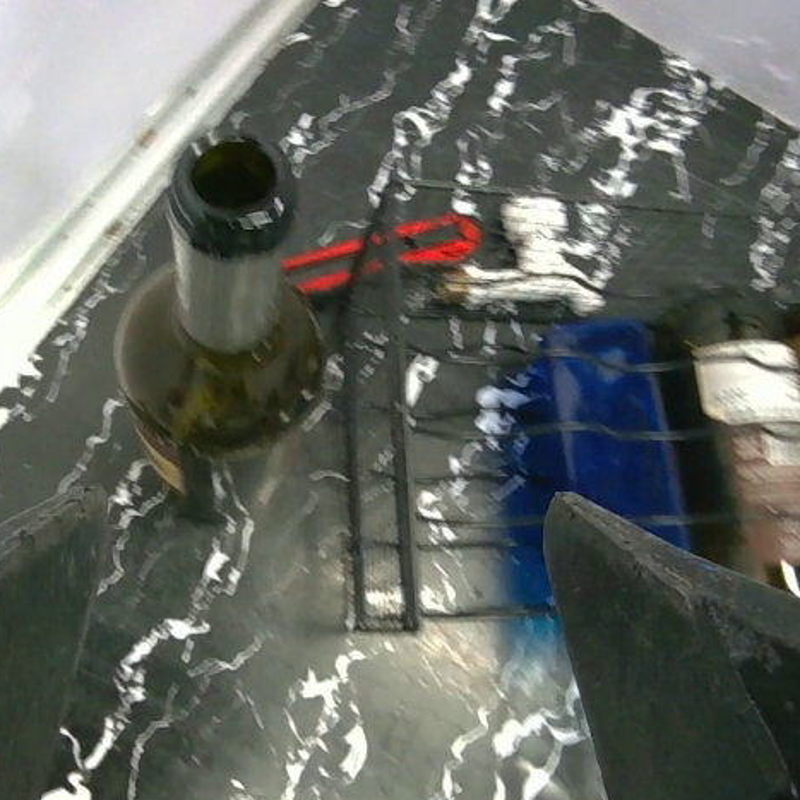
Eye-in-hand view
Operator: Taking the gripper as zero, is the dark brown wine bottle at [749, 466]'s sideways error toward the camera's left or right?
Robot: right
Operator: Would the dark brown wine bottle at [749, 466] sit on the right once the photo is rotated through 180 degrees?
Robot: no
